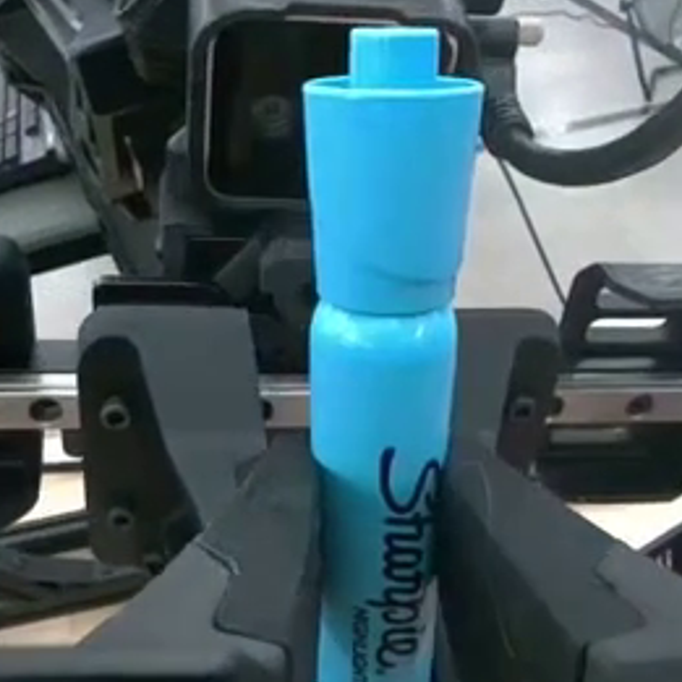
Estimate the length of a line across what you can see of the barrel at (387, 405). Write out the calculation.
Actual size ≈ 1.5 cm
Edges: (312, 405), (453, 405)
Apparent size = 453 - 312 = 141 px
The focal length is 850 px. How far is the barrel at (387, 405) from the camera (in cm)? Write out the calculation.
Distance = focal length * actual size / apparent size = 850 * 1.5 / 141 = 9.0 cm
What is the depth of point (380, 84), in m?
0.080
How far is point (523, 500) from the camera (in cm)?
8.5
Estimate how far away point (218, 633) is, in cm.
6.0
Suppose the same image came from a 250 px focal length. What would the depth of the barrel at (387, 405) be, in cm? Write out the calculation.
Distance = focal length * actual size / apparent size = 250 * 1.5 / 141 = 2.7 cm
